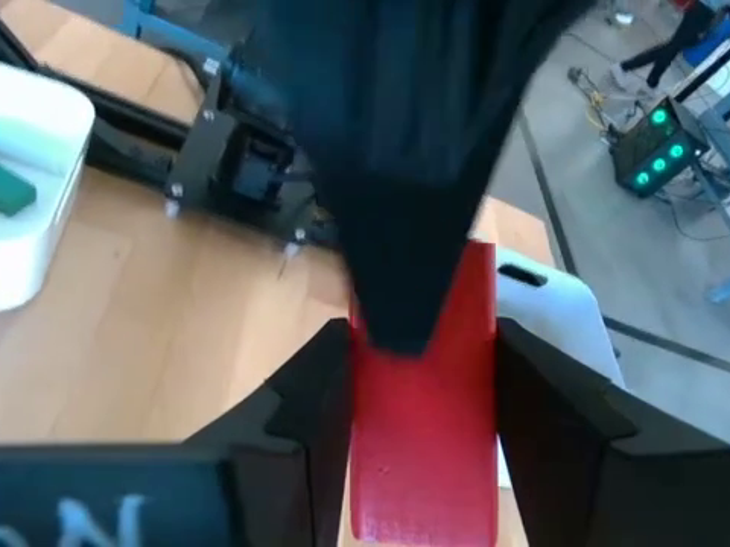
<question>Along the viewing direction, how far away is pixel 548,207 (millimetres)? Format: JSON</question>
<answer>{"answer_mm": 2429}</answer>
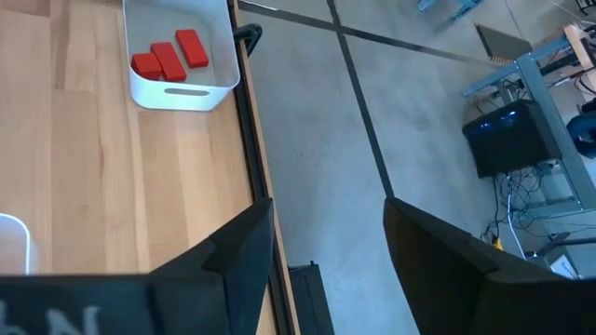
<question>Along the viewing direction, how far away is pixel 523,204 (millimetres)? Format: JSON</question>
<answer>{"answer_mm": 2274}</answer>
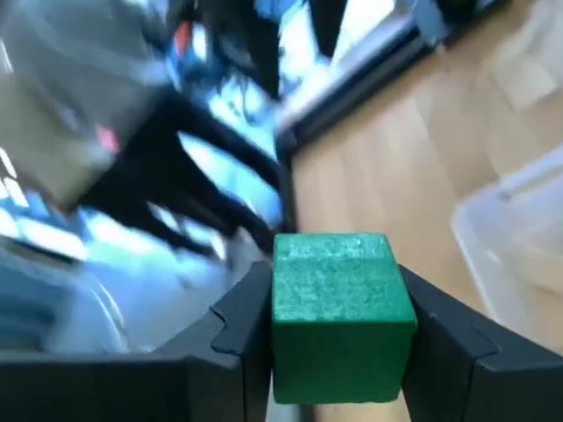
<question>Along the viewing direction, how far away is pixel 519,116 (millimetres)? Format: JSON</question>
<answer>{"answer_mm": 409}</answer>
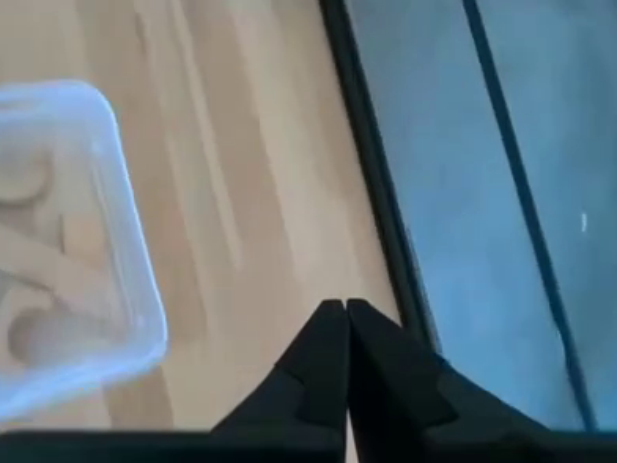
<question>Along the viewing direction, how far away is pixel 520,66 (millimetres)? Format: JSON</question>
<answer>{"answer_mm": 1895}</answer>
